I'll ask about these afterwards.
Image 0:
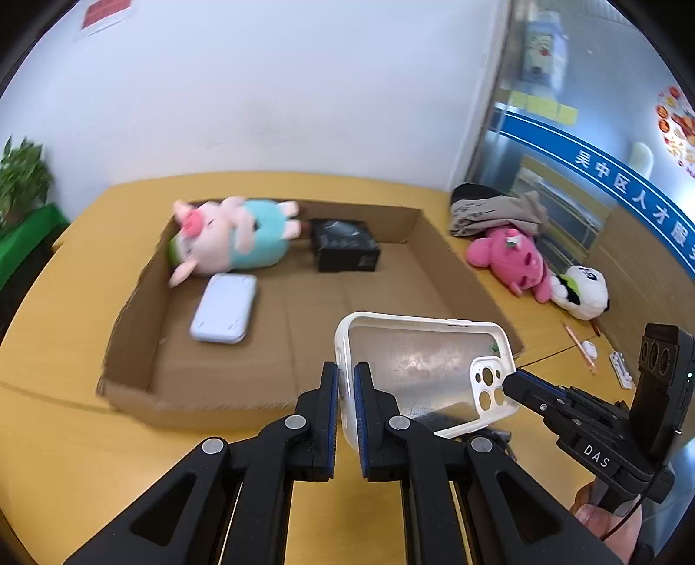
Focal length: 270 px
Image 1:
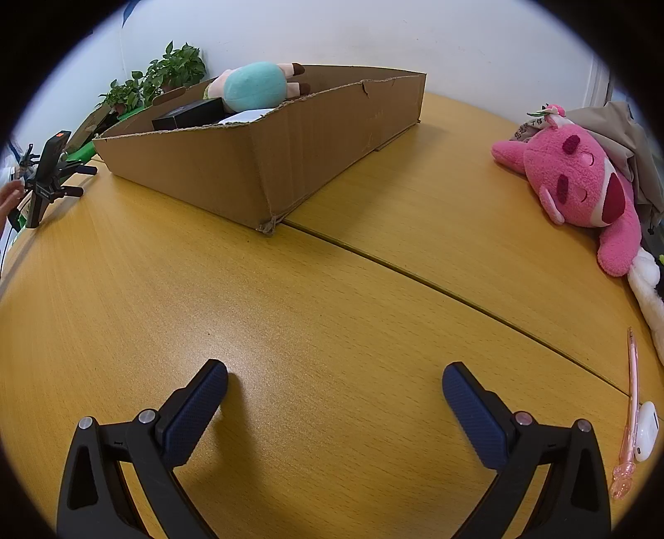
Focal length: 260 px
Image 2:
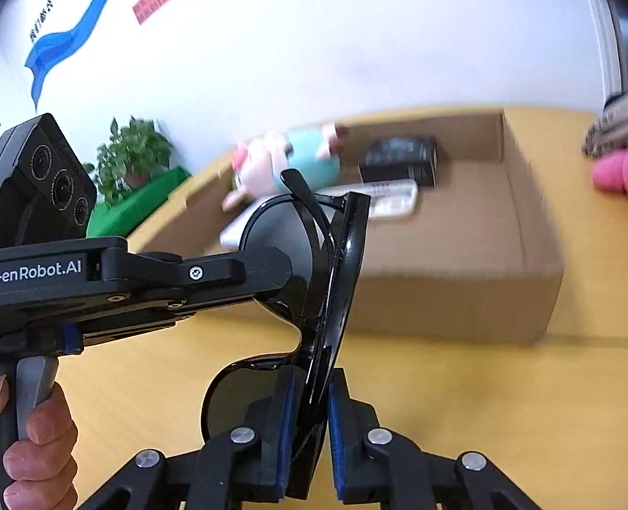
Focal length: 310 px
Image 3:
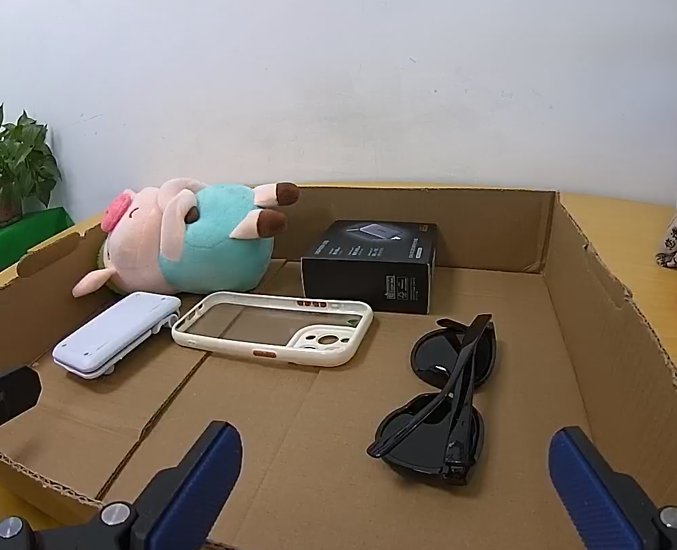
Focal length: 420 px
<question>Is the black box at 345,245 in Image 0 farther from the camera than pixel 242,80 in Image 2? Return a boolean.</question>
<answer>False</answer>
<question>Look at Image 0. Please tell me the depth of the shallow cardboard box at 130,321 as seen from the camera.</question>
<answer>About 208 mm</answer>
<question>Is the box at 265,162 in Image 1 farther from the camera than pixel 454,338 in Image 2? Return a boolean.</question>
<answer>False</answer>
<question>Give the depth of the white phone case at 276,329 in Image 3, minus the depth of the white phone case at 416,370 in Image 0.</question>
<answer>164 mm</answer>
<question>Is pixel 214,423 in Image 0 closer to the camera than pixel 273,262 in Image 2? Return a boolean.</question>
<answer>False</answer>
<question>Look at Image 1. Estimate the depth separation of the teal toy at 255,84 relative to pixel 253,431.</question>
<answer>About 187 mm</answer>
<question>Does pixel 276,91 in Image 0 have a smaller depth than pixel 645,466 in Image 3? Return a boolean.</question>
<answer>False</answer>
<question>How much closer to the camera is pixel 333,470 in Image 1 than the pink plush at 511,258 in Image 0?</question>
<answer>385 mm</answer>
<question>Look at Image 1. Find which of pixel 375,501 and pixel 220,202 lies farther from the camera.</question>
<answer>Pixel 220,202</answer>
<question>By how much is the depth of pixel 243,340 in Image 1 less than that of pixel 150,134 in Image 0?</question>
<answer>437 mm</answer>
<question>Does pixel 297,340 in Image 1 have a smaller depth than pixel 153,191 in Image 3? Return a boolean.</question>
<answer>True</answer>
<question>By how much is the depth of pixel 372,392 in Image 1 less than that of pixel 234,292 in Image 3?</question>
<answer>256 mm</answer>
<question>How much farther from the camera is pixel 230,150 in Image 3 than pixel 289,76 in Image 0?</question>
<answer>336 mm</answer>
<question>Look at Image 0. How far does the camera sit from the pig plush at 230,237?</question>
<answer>About 320 mm</answer>
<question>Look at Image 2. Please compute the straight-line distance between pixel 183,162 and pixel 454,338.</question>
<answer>About 1392 mm</answer>
